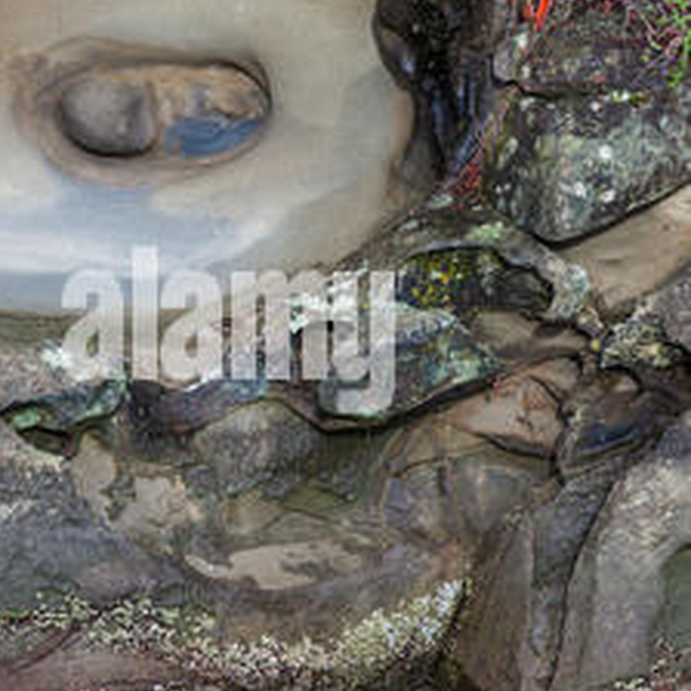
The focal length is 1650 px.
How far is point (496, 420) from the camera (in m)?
5.402
